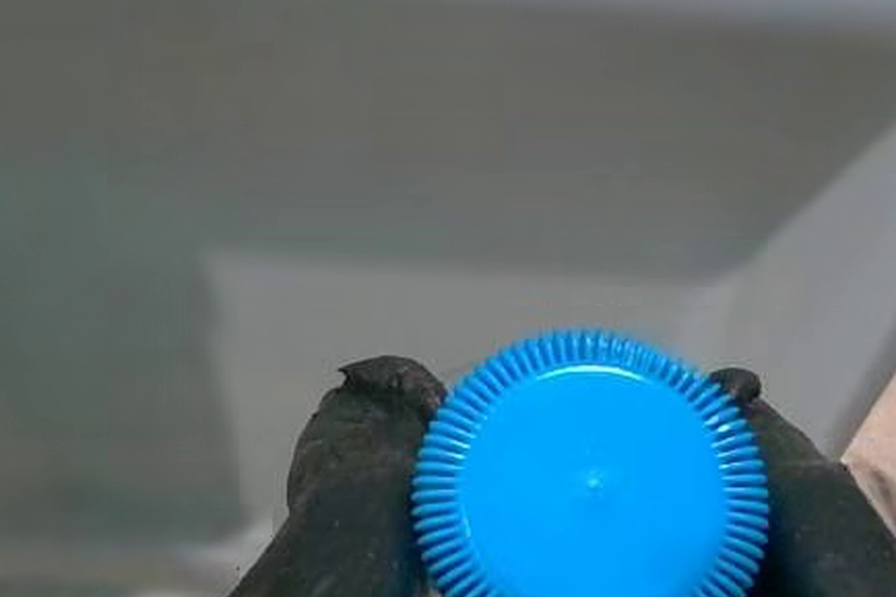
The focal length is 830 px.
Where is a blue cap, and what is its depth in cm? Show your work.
Pixel: (589, 488)
Opposite edges: (413, 506), (766, 506)
Span in the image = 766 - 413 = 353 px
Real span: about 3.1 cm
Depth = focal length * real span / span in the image = 830 * 3.1 / 353 = 7.3 cm
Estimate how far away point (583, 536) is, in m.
0.072
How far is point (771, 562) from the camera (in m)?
0.073
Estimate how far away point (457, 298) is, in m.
0.308
